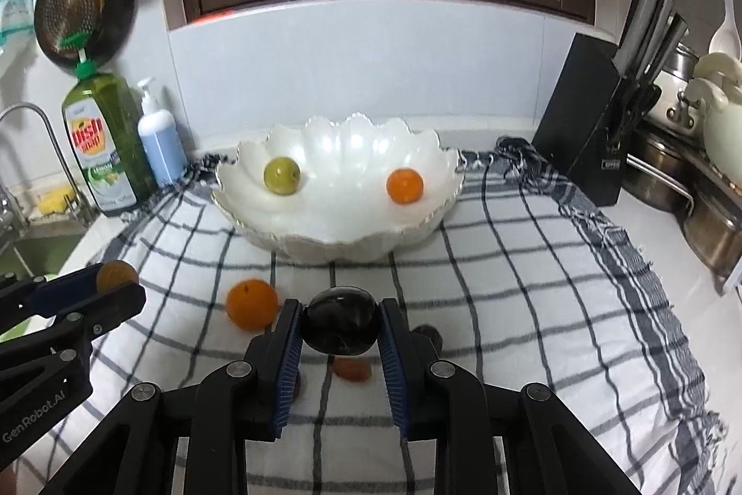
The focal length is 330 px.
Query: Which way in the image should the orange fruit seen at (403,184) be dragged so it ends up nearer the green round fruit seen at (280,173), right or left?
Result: left
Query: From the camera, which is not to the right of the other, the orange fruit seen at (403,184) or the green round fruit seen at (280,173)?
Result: the green round fruit
